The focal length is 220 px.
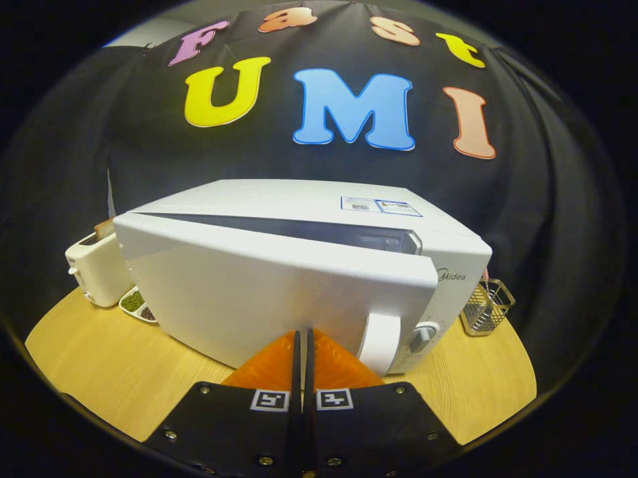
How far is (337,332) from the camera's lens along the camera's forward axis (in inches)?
5.32

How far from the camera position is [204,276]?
14.4 centimetres

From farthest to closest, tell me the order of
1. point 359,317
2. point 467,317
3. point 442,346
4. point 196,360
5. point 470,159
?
1. point 470,159
2. point 467,317
3. point 442,346
4. point 196,360
5. point 359,317

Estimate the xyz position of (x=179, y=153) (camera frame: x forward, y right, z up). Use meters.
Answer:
(0.572, -0.466, 0.340)

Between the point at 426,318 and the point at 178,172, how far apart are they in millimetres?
796

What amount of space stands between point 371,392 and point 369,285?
6.5 centimetres

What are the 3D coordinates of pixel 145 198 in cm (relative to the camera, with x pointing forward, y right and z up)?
(62.3, -65.4, 18.6)

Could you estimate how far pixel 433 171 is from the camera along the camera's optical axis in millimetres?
528

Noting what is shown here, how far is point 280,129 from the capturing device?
544 millimetres

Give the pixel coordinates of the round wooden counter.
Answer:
[107,372]

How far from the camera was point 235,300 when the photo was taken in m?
0.146

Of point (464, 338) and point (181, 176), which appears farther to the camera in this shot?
point (181, 176)

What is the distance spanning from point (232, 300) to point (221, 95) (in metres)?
0.730

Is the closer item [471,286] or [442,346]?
[471,286]

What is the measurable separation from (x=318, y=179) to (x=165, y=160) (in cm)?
54.8

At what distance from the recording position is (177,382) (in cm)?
18.6

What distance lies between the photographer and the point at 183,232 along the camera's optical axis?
139 mm

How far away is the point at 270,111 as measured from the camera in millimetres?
522
